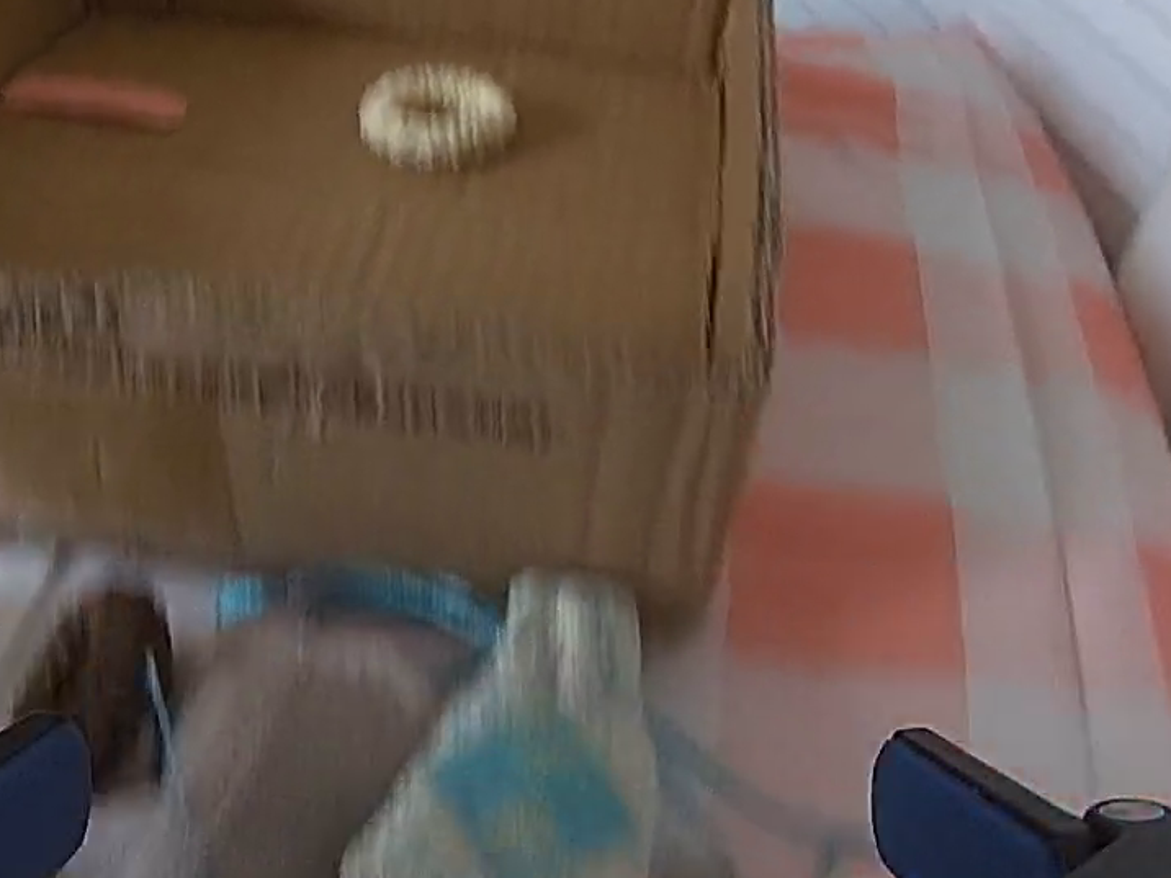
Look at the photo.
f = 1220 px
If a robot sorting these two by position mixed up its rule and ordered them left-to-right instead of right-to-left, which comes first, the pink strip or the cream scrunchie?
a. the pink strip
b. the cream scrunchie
a.
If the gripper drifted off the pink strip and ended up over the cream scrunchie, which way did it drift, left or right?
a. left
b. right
b.
